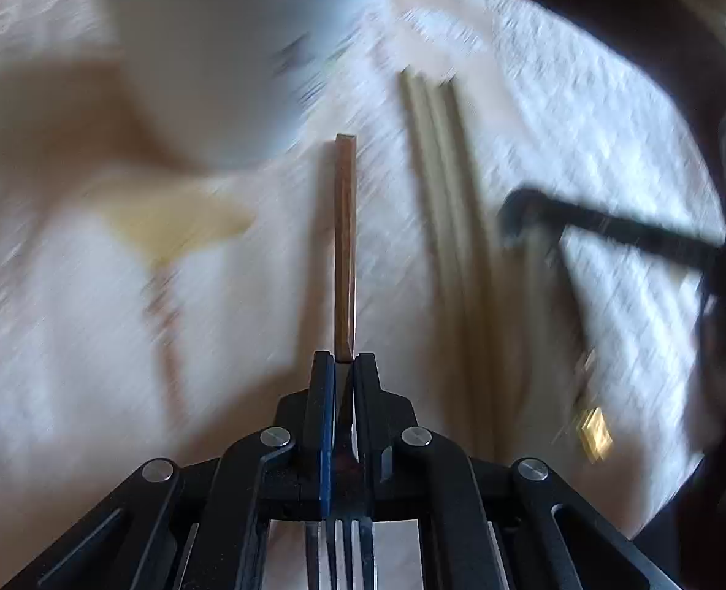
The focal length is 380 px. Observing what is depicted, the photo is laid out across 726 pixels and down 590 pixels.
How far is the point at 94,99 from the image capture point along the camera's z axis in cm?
13.9

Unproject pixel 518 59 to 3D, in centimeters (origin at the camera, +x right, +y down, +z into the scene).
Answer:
(14.1, -20.3, 26.5)

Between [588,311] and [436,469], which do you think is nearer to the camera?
[436,469]

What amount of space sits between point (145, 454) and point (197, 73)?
132mm

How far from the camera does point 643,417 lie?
19.1 cm

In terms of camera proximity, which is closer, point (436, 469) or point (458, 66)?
point (436, 469)

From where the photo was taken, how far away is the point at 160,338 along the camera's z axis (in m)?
0.124

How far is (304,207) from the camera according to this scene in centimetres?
16.6

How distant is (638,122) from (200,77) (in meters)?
0.473

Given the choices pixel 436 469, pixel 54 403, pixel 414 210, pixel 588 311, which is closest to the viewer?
pixel 436 469

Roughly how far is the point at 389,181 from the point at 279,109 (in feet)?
0.234

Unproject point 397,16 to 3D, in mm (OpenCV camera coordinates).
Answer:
(29, -204, 222)

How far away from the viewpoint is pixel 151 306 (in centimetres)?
12.7

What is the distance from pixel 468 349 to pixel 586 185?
19.3 cm

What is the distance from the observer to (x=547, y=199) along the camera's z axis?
0.608 ft

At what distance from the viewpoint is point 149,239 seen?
5.29 inches

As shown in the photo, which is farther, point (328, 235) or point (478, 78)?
point (478, 78)

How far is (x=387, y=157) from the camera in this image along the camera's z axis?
0.192m

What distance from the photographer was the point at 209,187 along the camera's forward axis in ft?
0.505

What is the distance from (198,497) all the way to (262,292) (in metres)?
0.092

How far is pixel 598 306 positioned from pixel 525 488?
0.617 ft

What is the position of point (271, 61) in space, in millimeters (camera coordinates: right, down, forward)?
(-29, -76, 104)

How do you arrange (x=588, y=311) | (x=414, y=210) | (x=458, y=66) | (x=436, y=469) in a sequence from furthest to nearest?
(x=458, y=66), (x=588, y=311), (x=414, y=210), (x=436, y=469)
